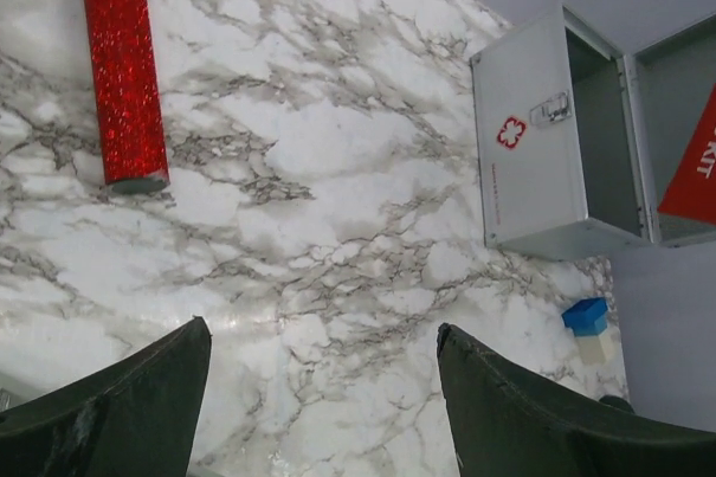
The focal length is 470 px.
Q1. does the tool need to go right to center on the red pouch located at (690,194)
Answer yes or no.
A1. Yes.

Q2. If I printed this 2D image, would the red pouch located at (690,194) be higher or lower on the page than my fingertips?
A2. Higher.

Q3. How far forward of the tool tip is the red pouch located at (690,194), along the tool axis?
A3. About 21.1 centimeters.

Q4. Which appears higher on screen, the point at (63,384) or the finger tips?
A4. The finger tips.

